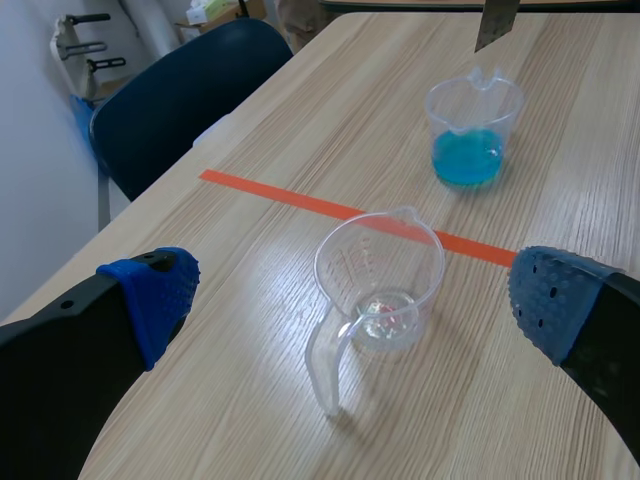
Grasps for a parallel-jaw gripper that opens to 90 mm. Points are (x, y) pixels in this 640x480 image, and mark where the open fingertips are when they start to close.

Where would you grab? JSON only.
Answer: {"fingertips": [[403, 271], [450, 246]]}

